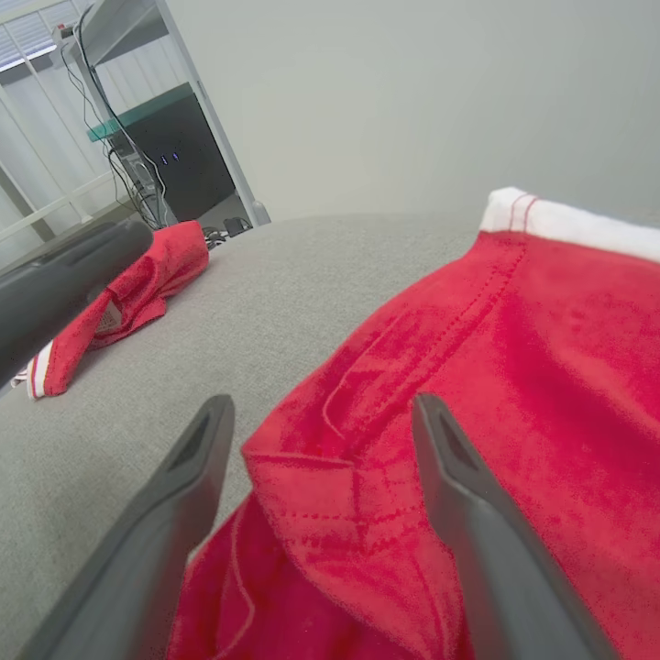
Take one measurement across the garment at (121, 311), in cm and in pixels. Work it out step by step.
Real size ≈ 21.3 cm
Opposite edges: (38, 398), (201, 229)
Apparent size = √((201 − 38)² + (398 − 229)²) = 235 px
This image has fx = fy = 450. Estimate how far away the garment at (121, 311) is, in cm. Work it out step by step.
Depth = focal length × real size / apparent size = 450 × 21.3 / 235 = 40.8 cm
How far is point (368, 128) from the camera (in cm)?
74.4
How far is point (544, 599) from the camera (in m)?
0.06
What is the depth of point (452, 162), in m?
0.68
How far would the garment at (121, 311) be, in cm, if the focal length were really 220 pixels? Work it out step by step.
Depth = focal length × real size / apparent size = 220 × 21.3 / 235 = 19.9 cm
